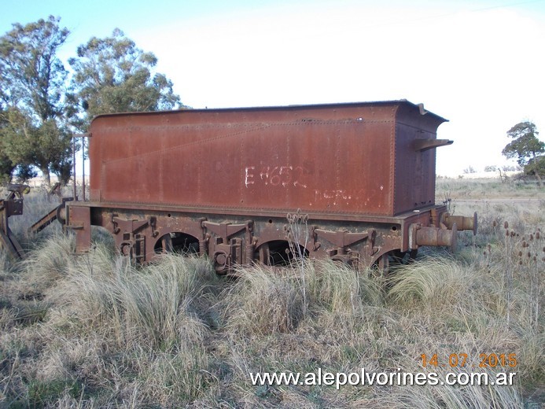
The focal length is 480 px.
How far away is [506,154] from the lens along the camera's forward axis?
39781 millimetres

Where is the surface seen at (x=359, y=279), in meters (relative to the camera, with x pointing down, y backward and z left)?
(0.93, -5.97, -1.07)

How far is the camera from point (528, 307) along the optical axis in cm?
517

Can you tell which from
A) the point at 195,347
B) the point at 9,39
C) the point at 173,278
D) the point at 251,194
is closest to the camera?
the point at 195,347

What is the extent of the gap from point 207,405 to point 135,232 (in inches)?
194

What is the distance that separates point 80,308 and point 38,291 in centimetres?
229

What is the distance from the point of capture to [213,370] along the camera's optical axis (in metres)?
4.36

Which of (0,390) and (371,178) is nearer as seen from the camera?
(0,390)

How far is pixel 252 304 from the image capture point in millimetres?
5477

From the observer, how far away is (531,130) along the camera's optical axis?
3828cm

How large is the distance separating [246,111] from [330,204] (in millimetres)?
1868

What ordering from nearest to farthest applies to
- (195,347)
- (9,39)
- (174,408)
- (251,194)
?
(174,408), (195,347), (251,194), (9,39)

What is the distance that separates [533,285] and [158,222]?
18.2 ft

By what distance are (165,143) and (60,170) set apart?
20.7m

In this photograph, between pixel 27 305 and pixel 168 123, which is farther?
pixel 168 123

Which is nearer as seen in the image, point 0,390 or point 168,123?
point 0,390

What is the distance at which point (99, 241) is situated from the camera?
9773mm

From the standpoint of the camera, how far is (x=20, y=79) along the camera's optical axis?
28391mm

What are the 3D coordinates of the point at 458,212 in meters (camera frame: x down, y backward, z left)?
(0.28, -16.45, -6.32)

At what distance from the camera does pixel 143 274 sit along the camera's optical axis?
6484 mm

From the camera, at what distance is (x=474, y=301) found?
18.0 feet

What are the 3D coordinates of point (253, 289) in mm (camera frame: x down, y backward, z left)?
(999, -5711, 223)

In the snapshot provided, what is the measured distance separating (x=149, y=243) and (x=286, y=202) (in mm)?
2681
